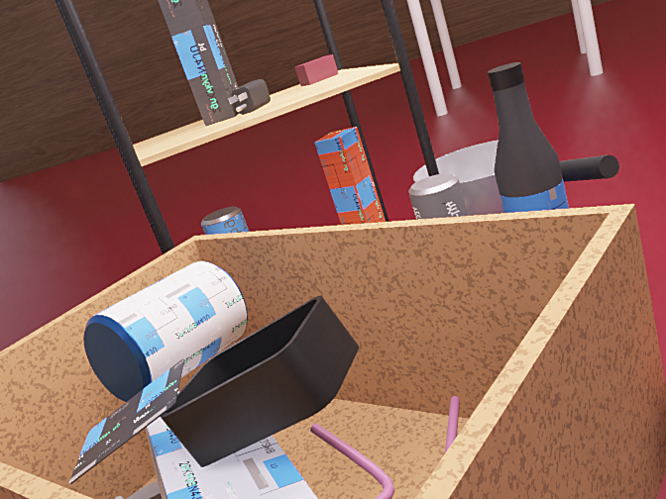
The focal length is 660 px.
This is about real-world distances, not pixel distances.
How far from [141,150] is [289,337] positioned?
15.92 inches

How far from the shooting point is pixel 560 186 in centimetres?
62.3

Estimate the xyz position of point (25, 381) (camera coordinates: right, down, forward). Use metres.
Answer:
(-0.233, 0.100, 0.497)

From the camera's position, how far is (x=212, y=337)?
0.51 m

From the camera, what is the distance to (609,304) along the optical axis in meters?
0.34

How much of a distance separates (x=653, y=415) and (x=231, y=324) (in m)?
0.30

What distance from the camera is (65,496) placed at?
28.4cm

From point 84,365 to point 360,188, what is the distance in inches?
16.23

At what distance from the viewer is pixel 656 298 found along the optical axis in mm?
607

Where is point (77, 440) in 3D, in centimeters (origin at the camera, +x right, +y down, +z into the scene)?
(-20.5, 15.3, 52.9)

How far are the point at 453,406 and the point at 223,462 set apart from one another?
0.17 metres

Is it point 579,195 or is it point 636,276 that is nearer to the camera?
point 636,276

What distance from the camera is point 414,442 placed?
0.52 m

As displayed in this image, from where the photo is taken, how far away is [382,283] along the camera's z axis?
0.51 meters

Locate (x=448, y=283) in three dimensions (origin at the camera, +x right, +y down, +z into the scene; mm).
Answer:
(83, 24, 475)

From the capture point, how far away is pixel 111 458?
55.1 centimetres

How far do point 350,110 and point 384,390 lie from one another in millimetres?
477

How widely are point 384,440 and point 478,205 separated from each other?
36.3cm

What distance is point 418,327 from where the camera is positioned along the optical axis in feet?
1.68
